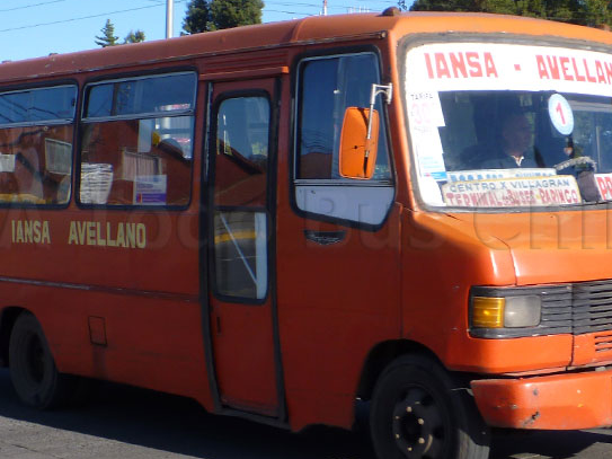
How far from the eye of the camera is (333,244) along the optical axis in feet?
22.3

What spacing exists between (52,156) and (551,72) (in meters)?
4.39

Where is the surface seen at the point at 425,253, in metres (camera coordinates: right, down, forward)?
(0.65, 0.13, 6.23)

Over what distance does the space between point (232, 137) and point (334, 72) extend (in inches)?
40.9

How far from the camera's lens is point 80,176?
9197mm

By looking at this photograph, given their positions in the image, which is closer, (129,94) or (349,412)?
(349,412)

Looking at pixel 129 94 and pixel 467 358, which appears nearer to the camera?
pixel 467 358

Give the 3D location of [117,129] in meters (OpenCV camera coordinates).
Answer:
(-1.44, -0.77, 8.81)

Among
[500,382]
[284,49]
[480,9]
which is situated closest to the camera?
[500,382]

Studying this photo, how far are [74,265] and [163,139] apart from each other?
1.52 metres

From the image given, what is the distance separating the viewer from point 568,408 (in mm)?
6055

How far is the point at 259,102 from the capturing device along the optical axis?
7.44 metres

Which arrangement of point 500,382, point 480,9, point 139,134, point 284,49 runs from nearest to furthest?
point 500,382, point 284,49, point 139,134, point 480,9

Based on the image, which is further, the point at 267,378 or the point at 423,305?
the point at 267,378

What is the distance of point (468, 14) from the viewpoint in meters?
7.10

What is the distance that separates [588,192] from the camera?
6932mm

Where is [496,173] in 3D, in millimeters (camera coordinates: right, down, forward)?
(1099, -325, 6624)

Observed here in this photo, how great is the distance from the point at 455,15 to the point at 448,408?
7.82ft

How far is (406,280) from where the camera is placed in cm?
634

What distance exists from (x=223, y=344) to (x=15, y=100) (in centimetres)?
364

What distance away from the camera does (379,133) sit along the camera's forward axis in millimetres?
6495

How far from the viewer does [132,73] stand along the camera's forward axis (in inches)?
342

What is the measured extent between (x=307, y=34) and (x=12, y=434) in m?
3.95
